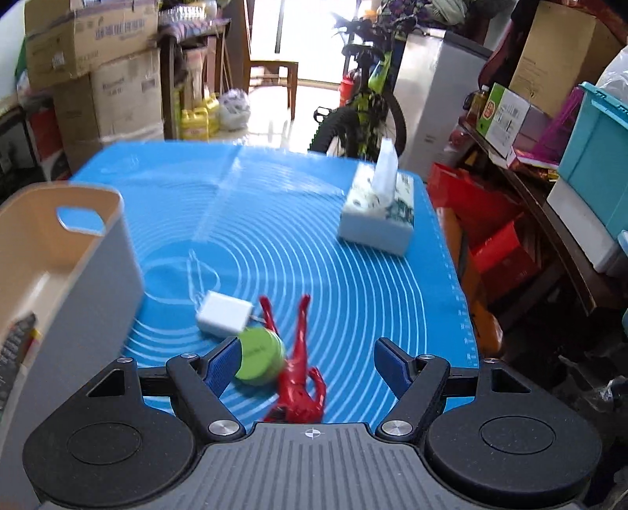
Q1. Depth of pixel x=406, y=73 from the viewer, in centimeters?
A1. About 138.5 cm

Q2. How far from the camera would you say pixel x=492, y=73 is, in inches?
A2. About 31.0 in

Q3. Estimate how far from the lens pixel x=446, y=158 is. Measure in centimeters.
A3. About 110.8 cm

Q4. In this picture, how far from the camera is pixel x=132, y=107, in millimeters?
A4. About 800 mm

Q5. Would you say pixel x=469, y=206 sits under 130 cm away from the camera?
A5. Yes

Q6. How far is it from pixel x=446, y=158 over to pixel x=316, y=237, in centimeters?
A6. About 104.1 cm

